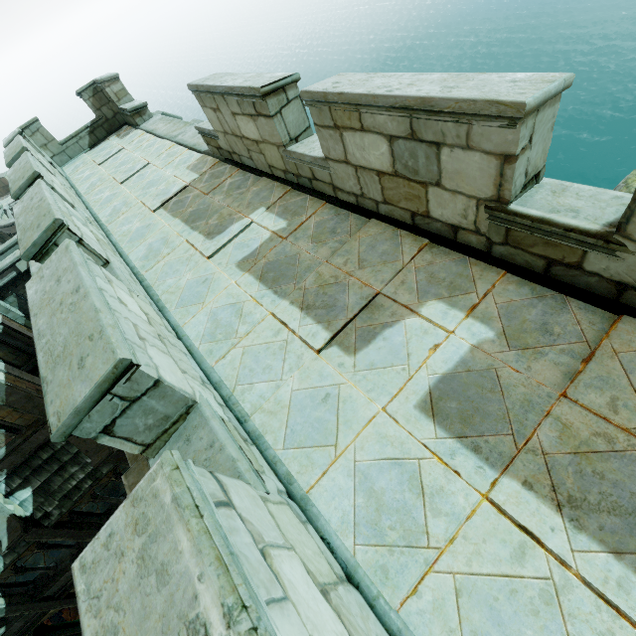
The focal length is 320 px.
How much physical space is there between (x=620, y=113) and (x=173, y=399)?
217 ft

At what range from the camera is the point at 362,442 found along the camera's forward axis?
2518 mm

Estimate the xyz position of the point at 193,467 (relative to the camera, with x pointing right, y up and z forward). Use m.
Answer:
(-0.59, -0.71, 1.50)

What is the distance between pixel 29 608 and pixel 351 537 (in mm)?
16958

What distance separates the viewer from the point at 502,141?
7.40 feet

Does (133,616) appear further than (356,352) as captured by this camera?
No

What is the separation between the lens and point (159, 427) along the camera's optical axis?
7.80 ft

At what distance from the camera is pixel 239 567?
47.1 inches

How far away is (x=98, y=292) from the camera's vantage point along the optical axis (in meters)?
2.56

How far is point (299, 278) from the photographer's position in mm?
3850

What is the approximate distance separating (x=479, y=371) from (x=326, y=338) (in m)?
1.39

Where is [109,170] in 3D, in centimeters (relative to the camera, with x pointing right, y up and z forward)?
(-581, 412, 888)

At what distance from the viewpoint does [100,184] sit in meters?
8.41

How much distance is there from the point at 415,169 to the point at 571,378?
218cm

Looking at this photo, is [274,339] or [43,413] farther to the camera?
[43,413]

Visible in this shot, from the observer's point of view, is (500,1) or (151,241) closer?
(151,241)

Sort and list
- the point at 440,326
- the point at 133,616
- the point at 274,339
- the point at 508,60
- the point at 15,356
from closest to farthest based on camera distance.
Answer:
the point at 133,616, the point at 440,326, the point at 274,339, the point at 15,356, the point at 508,60

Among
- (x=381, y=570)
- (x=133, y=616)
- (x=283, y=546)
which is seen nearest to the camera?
(x=133, y=616)

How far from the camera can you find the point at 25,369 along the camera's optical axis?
11.9 metres

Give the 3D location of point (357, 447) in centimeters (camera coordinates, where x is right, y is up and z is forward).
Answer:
(31, -102, 251)

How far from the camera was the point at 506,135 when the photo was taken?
7.26 ft

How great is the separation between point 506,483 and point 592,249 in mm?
1767

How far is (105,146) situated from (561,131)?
59730mm
